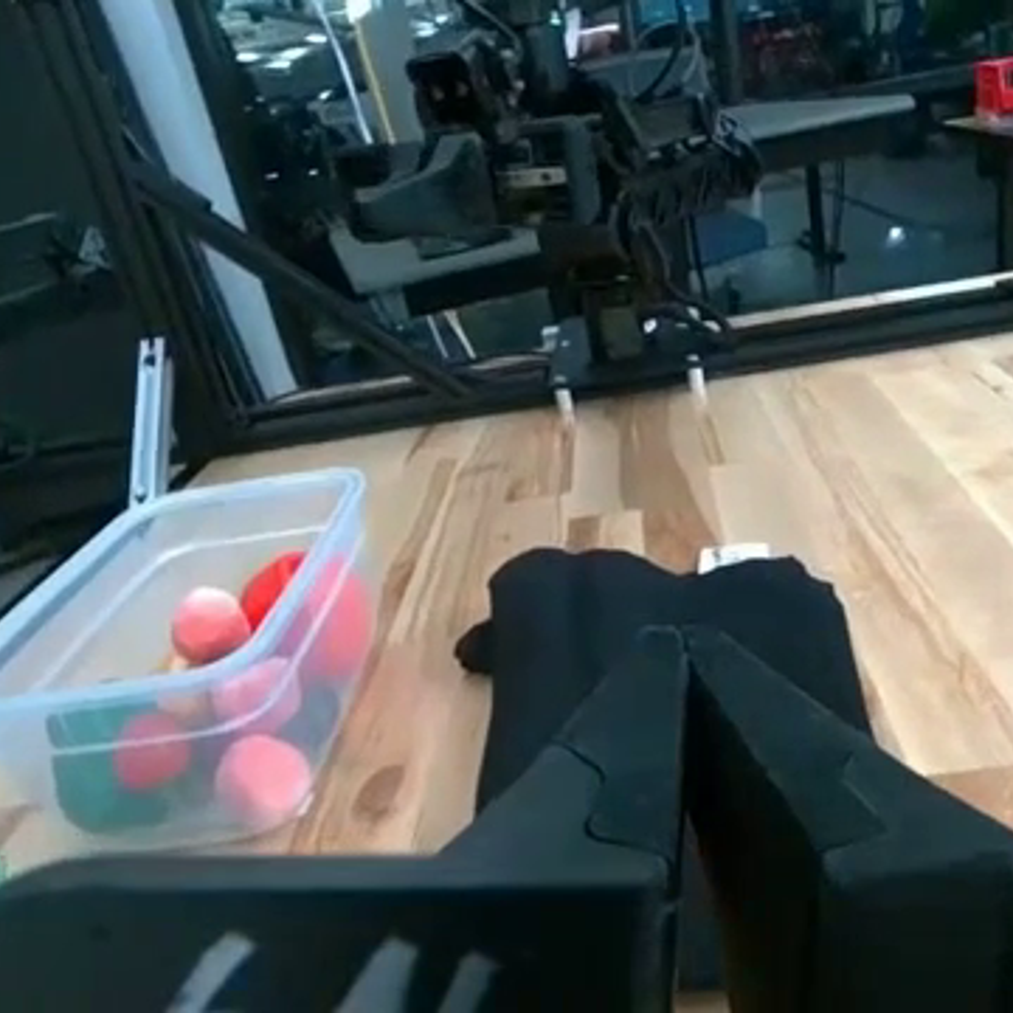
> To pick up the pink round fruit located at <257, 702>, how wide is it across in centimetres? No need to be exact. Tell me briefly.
Somewhere near 3 centimetres.
